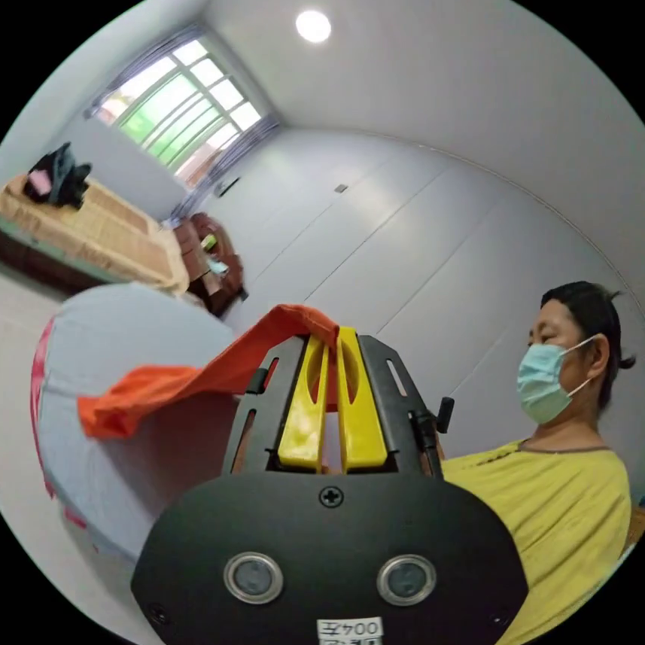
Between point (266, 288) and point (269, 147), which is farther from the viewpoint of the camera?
point (269, 147)

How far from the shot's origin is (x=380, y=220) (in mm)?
1856

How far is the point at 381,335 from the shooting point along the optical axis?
5.079 feet

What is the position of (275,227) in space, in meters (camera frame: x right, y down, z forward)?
(-0.573, -1.134, 2.381)

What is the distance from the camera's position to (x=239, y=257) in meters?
2.464

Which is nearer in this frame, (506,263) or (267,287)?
(506,263)

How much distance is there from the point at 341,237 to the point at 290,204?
97.8 cm

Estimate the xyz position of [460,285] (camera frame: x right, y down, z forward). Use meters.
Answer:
(1.059, -0.296, 1.410)

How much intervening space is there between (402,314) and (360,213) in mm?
1143

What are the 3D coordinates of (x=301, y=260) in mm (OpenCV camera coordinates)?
(-212, -621, 2062)

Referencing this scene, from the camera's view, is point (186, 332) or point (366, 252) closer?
point (186, 332)

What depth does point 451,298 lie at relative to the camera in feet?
4.661

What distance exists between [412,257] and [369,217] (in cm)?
62.6

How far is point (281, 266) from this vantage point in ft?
7.029

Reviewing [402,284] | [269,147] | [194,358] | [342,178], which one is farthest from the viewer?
[269,147]

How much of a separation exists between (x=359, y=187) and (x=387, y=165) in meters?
0.507

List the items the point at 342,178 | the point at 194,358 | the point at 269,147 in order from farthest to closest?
the point at 269,147
the point at 342,178
the point at 194,358

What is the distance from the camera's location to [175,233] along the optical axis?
9.961ft

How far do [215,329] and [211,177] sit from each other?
12.281 ft

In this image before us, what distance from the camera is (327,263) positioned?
1.927 meters

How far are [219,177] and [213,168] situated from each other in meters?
0.237

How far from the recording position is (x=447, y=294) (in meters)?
1.442

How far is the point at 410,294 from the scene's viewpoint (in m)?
1.559
